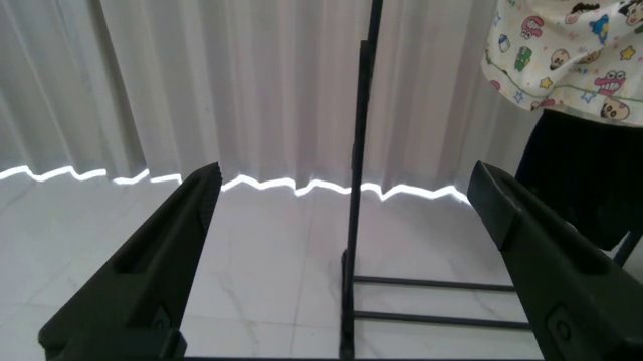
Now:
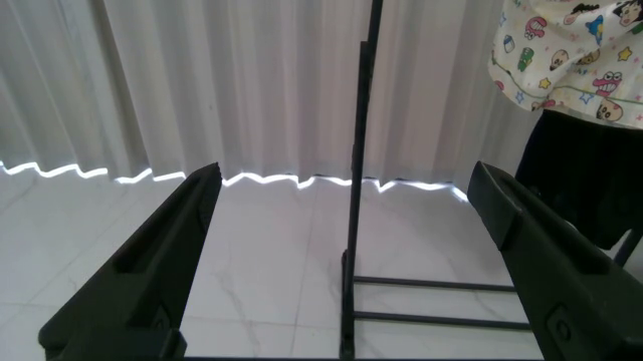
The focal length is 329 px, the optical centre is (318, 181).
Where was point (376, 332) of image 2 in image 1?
[375, 331]
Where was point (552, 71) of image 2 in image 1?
[553, 71]
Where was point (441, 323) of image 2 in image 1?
[441, 323]
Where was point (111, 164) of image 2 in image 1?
[109, 165]
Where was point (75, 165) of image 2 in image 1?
[70, 168]
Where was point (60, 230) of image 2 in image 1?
[59, 230]
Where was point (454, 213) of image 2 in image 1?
[454, 215]
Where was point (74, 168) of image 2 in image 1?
[69, 171]
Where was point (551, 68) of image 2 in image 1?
[551, 68]
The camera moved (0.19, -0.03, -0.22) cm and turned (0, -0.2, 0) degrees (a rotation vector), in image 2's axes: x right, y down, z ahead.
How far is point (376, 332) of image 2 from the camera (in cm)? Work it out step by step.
Same point in image 1: (375, 331)
Lens distortion: small
With the camera's turn undone = (375, 331) rotated by (0, 0.2, 0) degrees = (376, 331)
Shift in y = 331 − 332 = -1 px, too small to triangulate
Depth by eye ≈ 88.6 cm
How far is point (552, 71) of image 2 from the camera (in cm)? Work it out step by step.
Same point in image 1: (553, 71)
Lens distortion: small
With the camera's turn undone = (553, 71) rotated by (0, 0.2, 0) degrees = (555, 71)
Shift in x = 555 − 552 = 3 px, too small to triangulate
Depth by eye ≈ 64.9 cm
